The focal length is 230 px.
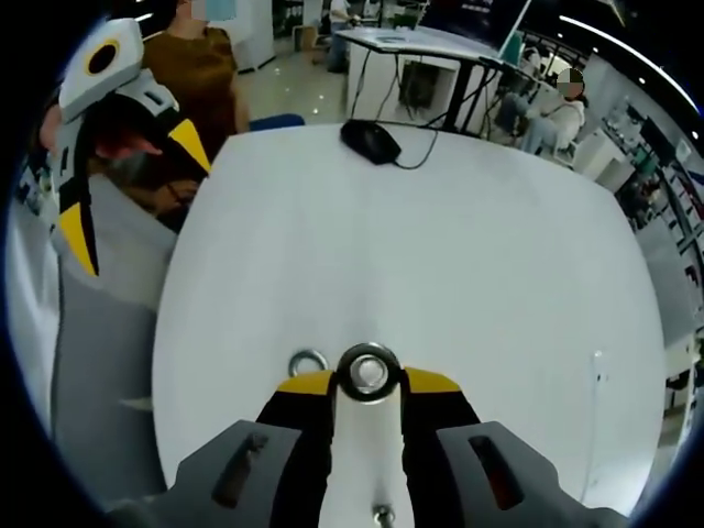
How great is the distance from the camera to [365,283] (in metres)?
0.230

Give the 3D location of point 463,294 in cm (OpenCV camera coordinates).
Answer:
(10.9, 2.8, 23.0)

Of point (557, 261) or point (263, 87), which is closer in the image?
point (557, 261)

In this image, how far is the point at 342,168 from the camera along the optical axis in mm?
306

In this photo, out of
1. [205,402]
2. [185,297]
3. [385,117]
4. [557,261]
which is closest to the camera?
[205,402]

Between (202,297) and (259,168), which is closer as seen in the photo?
(202,297)

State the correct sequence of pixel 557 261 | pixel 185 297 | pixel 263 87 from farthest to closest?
pixel 263 87
pixel 557 261
pixel 185 297

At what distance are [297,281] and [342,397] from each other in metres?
0.120

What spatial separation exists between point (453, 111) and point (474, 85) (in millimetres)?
1260

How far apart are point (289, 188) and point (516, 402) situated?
37.2 cm

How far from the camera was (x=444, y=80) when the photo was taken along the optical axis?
144.9cm

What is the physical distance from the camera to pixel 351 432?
165 millimetres

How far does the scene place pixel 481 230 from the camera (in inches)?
10.64

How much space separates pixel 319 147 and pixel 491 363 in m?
0.371

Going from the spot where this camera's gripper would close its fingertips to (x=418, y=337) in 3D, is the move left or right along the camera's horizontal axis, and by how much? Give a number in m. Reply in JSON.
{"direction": "right", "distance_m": 0.050}

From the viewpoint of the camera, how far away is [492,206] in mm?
293

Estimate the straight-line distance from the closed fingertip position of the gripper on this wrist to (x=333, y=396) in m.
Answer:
0.038

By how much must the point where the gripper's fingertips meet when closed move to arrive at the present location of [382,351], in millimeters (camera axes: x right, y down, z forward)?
(8, -13, 4)

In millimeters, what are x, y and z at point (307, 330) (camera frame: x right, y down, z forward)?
(-49, 58, 206)

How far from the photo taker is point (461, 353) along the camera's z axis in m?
0.201

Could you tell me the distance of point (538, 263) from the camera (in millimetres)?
254

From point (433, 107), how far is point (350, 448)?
238.7cm

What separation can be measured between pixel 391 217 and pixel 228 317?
0.212 meters

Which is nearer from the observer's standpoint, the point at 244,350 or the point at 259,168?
the point at 244,350

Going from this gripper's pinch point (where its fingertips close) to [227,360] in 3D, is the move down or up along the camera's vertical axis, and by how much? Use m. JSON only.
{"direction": "down", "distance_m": 0.027}

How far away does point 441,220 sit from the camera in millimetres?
273

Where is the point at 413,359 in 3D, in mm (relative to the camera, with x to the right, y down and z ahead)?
(48, 83, 198)
